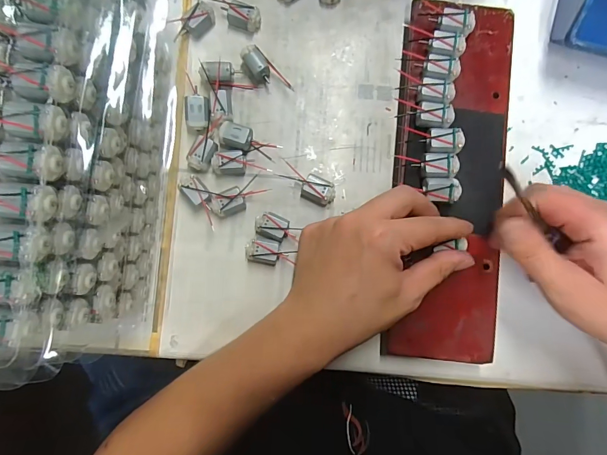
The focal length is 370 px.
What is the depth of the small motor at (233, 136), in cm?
31.4
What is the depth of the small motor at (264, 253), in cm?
30.7
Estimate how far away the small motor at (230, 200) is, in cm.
31.1
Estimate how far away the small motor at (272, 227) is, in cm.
31.0
